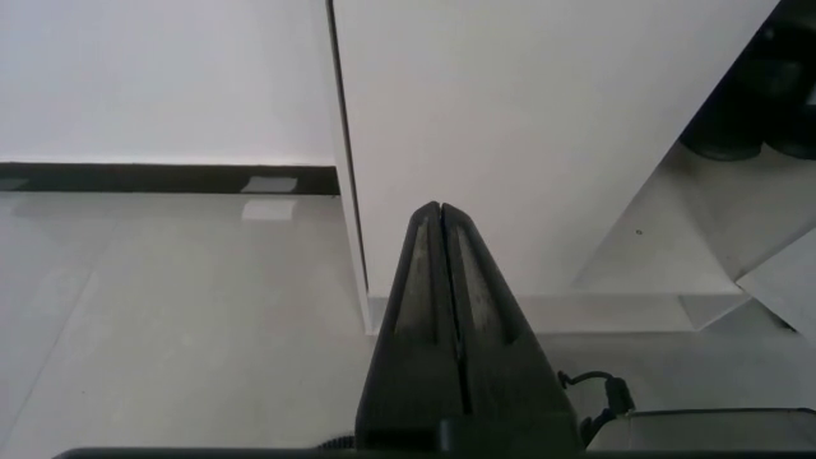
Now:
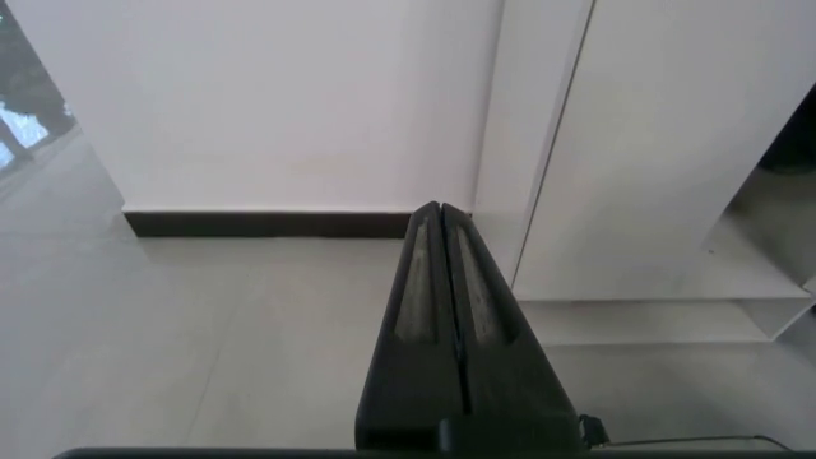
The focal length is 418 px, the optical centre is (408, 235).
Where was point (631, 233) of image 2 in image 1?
[503, 229]
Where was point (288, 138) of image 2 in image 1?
[112, 75]
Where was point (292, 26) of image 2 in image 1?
out of view
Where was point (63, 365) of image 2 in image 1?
out of view
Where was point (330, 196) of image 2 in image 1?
[193, 146]
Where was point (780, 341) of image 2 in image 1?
[706, 330]
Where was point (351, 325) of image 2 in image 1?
[211, 303]
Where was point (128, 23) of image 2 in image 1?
out of view
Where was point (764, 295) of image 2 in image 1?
[685, 290]
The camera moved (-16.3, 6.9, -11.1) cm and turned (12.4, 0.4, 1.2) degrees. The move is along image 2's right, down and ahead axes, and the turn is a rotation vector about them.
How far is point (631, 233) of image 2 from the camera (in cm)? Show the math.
Match in image 1: (503, 229)
Lens distortion: small
With the camera's turn undone = (503, 229) rotated by (-12.4, -0.4, -1.2) degrees = (503, 319)
Disparity in x = 503 − 631 = -128 px
Pixels from centre = 503 − 408 = 95 px
Depth = (focal length × move right − pixels from centre × move ahead) ÷ disparity = (418 × (-16.3) − 95 × (-11.1)) ÷ (-128) = (-6813.4 − (-1054.5)) ÷ (-128) = -5758.9 ÷ (-128) = 45.0 cm
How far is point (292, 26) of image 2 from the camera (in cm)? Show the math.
Match in image 1: out of view, so can't triangulate
Depth by eye ≈ 48.8 cm
